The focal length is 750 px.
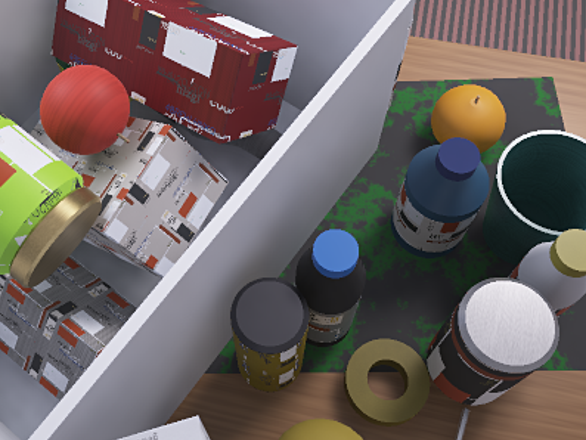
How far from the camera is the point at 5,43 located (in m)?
0.622

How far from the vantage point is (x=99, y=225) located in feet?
1.628

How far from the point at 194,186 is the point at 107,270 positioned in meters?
0.160

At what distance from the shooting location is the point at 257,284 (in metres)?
0.515

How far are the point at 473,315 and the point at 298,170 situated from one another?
15.2cm

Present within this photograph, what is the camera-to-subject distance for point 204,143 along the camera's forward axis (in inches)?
27.83

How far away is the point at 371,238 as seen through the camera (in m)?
0.676

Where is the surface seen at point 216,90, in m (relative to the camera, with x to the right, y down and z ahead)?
(-0.053, -0.089, 0.511)

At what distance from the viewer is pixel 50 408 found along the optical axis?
0.604 metres

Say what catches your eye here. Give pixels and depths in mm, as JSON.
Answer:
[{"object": "box", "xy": [174, 53], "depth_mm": 522}, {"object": "can", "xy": [269, 332], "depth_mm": 502}]

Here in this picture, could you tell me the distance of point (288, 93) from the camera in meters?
0.713

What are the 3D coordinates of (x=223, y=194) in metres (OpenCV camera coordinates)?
(-0.064, -0.024, 0.686)

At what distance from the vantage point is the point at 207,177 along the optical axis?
54.9 cm
